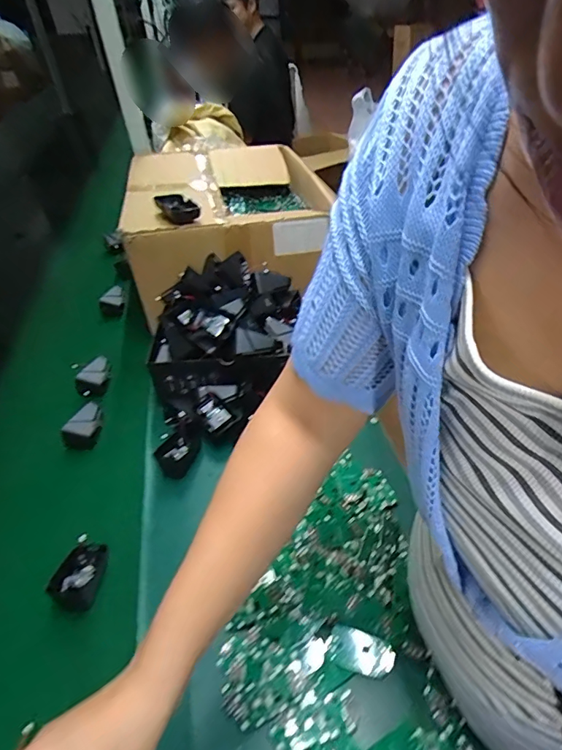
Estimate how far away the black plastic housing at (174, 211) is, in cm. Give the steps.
Edges: (157, 208), (200, 209)
Actual span ≈ 7.4 cm
Span in the image = √((200 − 157)² + (209 − 208)²) = 43 px
Focal length ≈ 460 px
Distance from the camera = focal length × actual span ÷ span in the image = 460 × 7.4 ÷ 43 = 79.2 cm
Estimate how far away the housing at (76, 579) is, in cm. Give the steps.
Edges: (93, 542), (63, 610)
Actual span ≈ 8.4 cm
Span in the image = √((93 − 63)² + (610 − 542)²) = 74 px
Distance from the camera = focal length × actual span ÷ span in the image = 460 × 8.4 ÷ 74 = 52.2 cm
